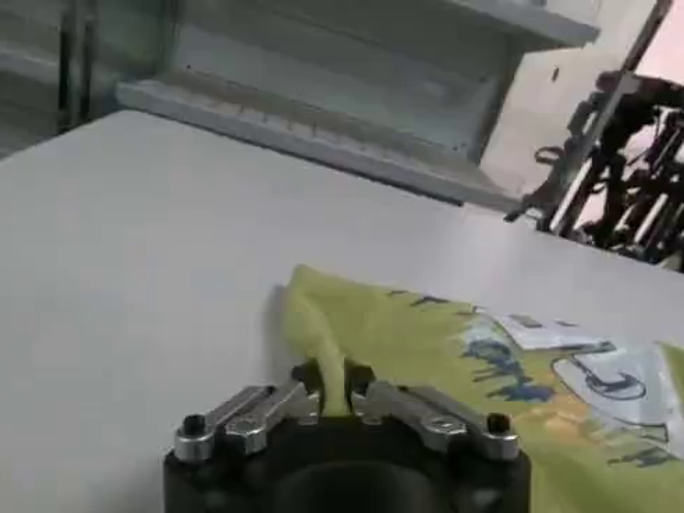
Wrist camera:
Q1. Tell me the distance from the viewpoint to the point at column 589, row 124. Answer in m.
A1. Somewhere near 0.932m.

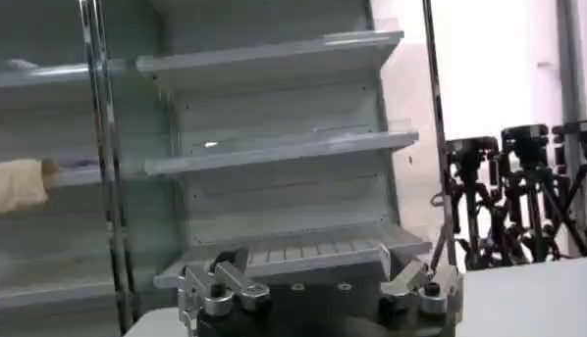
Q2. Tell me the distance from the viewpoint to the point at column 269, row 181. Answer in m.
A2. Somewhere near 1.393m.

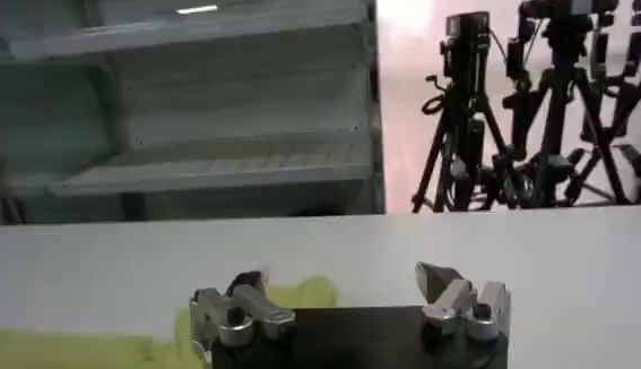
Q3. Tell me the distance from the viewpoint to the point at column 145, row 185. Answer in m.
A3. Somewhere near 1.038m.

